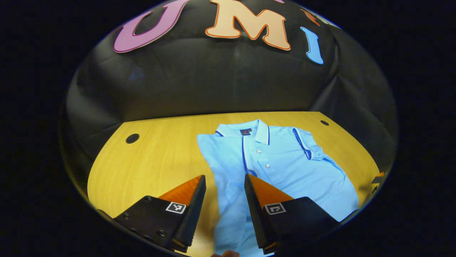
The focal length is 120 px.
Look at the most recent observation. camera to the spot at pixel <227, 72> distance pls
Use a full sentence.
The estimated depth of the spot at pixel <227, 72> from the camera is 32.9 cm.
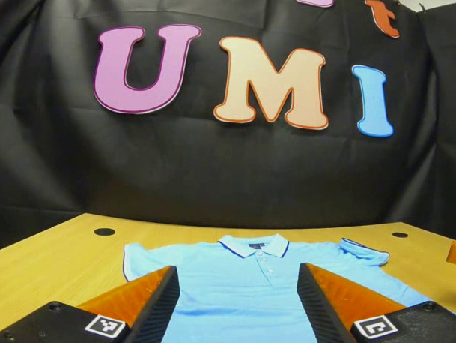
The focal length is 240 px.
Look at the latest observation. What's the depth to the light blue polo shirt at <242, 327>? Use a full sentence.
From the lens, the light blue polo shirt at <242, 327> is about 22.4 cm away.
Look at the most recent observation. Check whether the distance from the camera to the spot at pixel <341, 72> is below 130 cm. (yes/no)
Yes.
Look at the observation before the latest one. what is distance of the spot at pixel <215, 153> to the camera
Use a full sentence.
Along the camera's viewing axis, the spot at pixel <215, 153> is 25.6 cm out.
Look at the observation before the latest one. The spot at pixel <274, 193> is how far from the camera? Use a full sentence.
From the look of it, the spot at pixel <274, 193> is 9.0 cm from the camera.
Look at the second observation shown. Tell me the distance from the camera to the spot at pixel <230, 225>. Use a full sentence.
The distance between the lens and the spot at pixel <230, 225> is 65.3 cm.
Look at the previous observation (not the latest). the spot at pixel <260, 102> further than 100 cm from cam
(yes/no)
No.
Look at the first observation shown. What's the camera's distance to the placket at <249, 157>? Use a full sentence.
The z-distance from the camera to the placket at <249, 157> is 25.3 cm.
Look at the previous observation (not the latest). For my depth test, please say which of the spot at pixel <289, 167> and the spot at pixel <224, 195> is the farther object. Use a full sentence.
Of the spot at pixel <289, 167> and the spot at pixel <224, 195>, the one farther from the camera is the spot at pixel <289, 167>.
